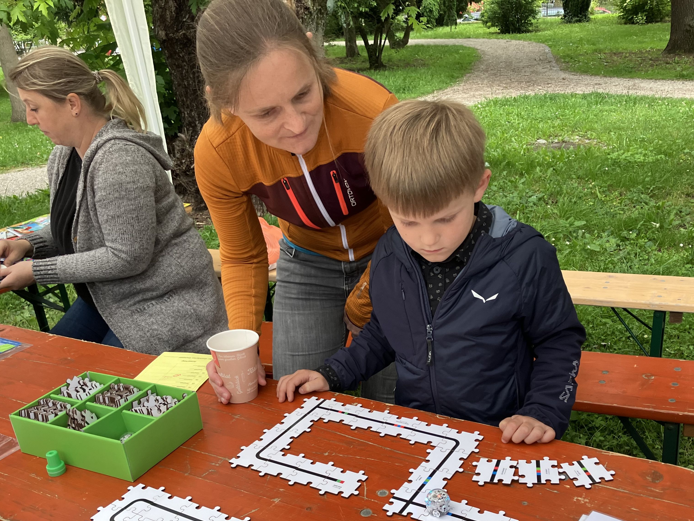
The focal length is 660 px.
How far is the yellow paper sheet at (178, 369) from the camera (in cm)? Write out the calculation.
Edges: (146, 366), (207, 379)
Real size ≈ 20.8 cm
Size in the image = √((207 − 146)² + (379 − 366)²) = 62 px
Depth = focal length × real size / size in the image = 660 × 20.8 / 62 = 221.4 cm
